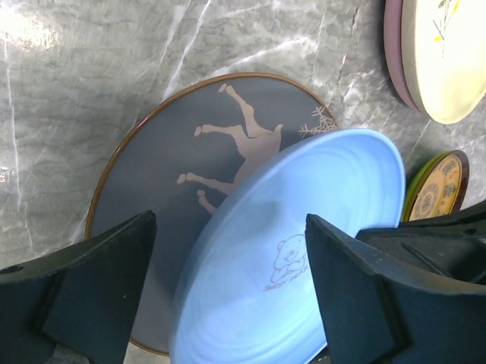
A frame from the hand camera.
Which side of the dark grey plate near (206, 138) are the jaws on in the picture, left or right?
right

the spot where the dark grey plate near (206, 138) is: what camera-relative move (left/right, up/down, forward/back) gets the blue plate near (247, 309) there?
1.0 in left / 4.4 in up / 0.4 in back

